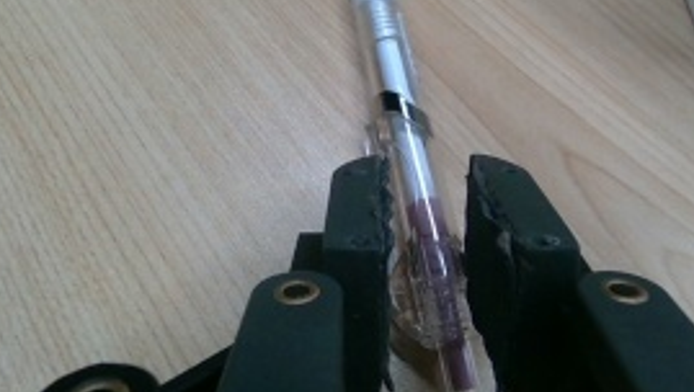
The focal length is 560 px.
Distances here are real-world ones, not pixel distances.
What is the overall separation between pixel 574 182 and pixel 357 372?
0.250 feet

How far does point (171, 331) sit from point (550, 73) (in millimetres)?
110

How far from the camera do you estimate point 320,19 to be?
0.487ft

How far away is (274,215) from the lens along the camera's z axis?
0.12 metres

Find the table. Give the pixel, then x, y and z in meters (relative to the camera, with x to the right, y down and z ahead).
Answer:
(68, 119), at (-0.062, -0.017, 0.128)

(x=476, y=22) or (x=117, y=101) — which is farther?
(x=476, y=22)

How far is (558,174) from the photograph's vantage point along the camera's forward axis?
0.418 ft

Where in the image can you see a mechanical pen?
(390, 81)

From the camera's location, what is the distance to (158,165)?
12.3 centimetres

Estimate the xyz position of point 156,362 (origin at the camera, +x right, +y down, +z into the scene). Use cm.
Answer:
(-3.4, 2.9, 10.2)

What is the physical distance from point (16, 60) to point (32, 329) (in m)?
0.07

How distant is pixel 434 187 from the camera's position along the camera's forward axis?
3.89 inches

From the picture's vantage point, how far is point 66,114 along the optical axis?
12.8cm

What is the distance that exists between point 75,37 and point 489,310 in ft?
0.39

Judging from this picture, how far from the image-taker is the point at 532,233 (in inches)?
2.86

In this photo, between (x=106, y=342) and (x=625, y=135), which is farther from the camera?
(x=625, y=135)

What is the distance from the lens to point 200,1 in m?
0.15

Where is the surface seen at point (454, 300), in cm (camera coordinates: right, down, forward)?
(1.7, 1.7, 8.9)
